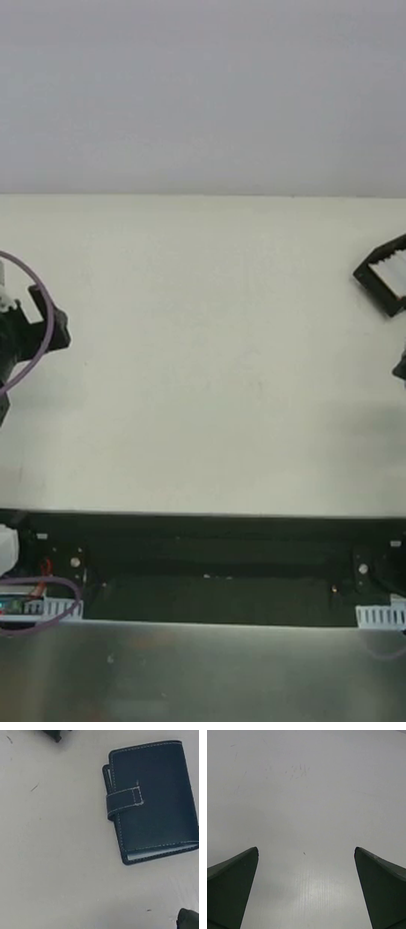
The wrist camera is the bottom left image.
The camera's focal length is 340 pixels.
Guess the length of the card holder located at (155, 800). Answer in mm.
Around 112mm
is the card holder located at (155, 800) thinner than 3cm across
No
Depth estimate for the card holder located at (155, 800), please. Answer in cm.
Around 31.9cm
